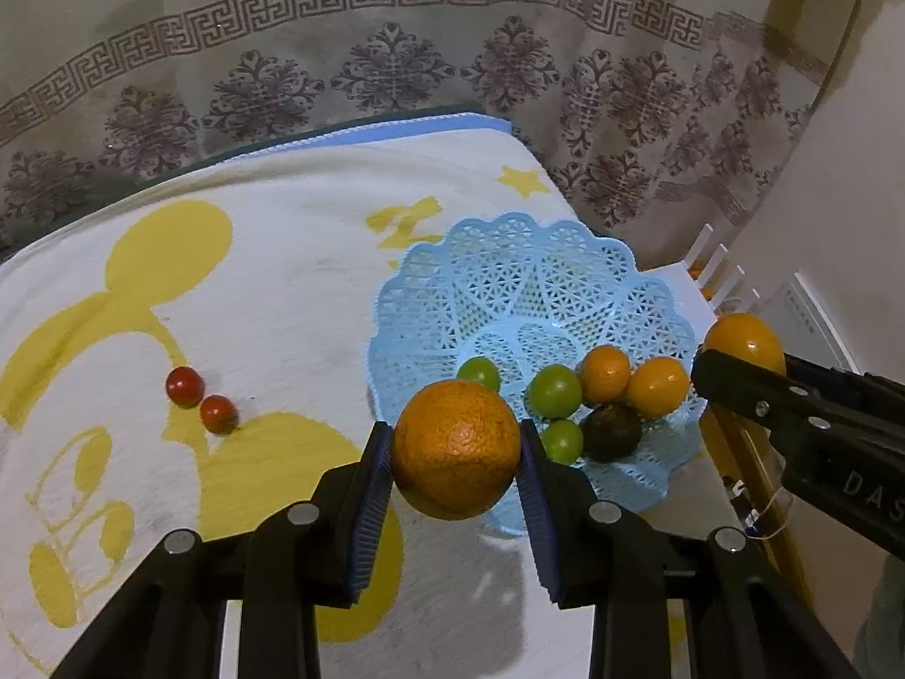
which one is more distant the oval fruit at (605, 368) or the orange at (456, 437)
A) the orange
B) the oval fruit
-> B) the oval fruit
